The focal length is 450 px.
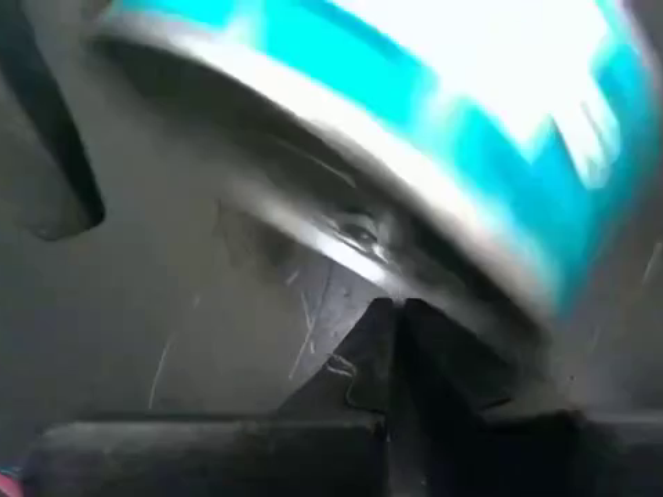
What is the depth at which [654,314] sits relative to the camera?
10.1cm

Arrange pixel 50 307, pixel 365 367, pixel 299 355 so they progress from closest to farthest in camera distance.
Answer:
pixel 365 367 < pixel 299 355 < pixel 50 307

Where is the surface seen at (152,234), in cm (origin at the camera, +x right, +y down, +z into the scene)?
(-5.3, -0.4, 13.8)

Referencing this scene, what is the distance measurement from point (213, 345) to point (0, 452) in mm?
70

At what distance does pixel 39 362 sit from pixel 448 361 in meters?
0.127

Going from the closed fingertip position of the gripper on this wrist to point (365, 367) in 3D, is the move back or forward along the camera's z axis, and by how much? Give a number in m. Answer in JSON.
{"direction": "back", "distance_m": 0.038}

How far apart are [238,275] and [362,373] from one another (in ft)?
0.229

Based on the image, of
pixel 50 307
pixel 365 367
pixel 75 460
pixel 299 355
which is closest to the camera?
pixel 75 460

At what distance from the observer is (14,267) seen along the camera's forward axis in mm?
153

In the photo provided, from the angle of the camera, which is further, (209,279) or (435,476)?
(209,279)

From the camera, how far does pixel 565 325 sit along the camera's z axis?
10.5 cm

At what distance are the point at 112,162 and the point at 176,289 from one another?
0.052 meters

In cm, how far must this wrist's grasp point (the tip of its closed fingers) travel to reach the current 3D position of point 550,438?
6.8

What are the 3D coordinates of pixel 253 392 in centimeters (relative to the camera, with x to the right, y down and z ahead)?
(-2.1, 3.9, 12.2)

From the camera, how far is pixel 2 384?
0.463 feet

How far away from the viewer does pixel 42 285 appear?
0.485 ft

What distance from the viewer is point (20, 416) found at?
13.7cm

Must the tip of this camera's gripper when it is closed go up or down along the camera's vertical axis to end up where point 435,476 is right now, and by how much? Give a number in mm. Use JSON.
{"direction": "down", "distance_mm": 22}

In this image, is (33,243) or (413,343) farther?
(33,243)

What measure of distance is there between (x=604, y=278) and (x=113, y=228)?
0.464 ft

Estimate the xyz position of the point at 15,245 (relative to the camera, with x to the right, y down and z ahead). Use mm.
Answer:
(-104, -1, 156)

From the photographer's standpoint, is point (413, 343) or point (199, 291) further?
point (199, 291)

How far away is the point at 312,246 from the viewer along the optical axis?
0.126 meters

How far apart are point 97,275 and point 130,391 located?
0.037 meters

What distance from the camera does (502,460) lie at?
51 mm

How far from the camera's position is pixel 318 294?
0.123m

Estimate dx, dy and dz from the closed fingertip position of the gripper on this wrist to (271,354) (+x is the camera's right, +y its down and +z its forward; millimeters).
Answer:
(-34, 10, 15)
